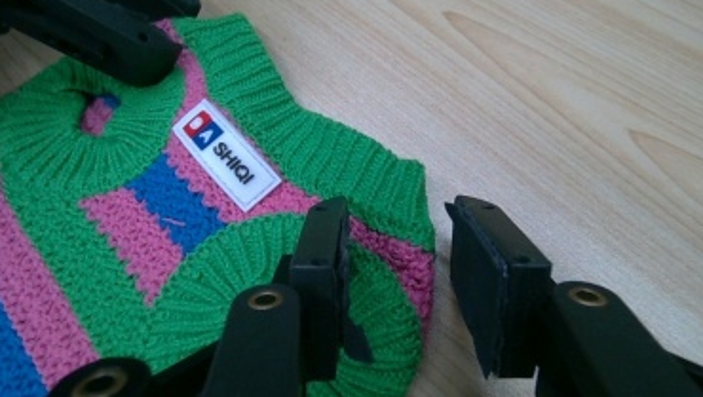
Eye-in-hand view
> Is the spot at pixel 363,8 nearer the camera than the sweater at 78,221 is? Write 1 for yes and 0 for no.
0
